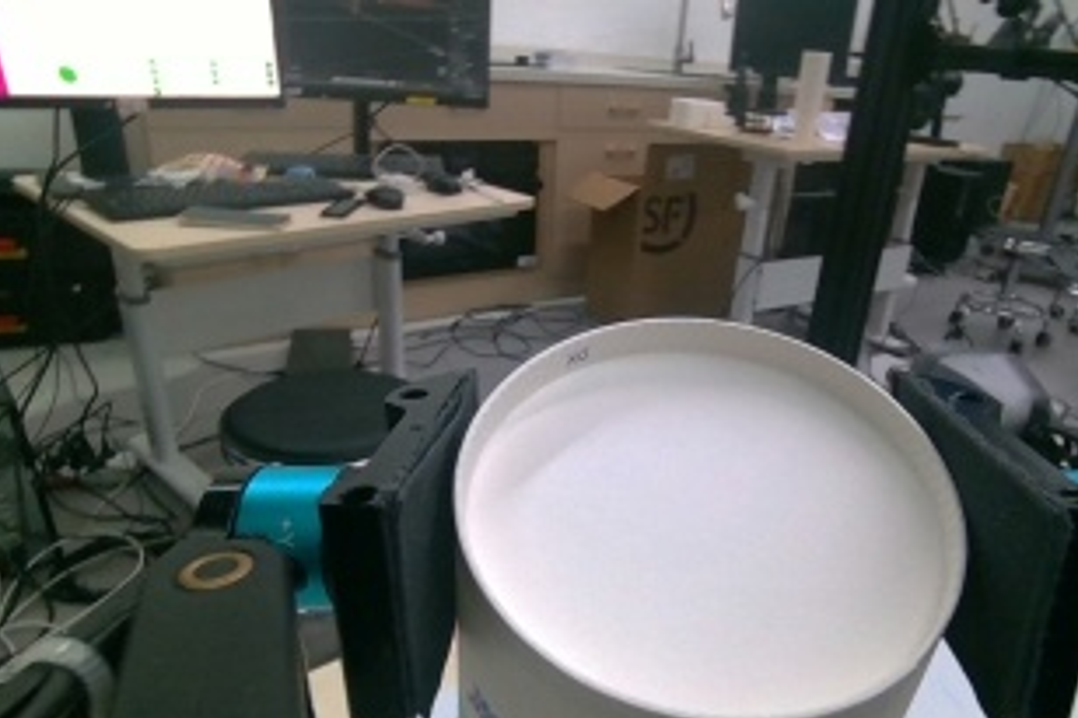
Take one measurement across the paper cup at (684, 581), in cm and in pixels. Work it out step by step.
True span ≈ 5.1 cm
Edges: (461, 576), (958, 588)
Span in pixels = √((958 − 461)² + (588 − 576)²) = 497 px
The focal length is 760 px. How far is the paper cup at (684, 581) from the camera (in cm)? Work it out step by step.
Depth = focal length × true span / span in pixels = 760 × 5.1 / 497 = 7.8 cm
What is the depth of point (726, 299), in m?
2.887
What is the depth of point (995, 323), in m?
3.111
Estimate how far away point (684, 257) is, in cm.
269.6
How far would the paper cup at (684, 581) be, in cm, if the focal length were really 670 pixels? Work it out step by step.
Depth = focal length × true span / span in pixels = 670 × 5.1 / 497 = 6.9 cm
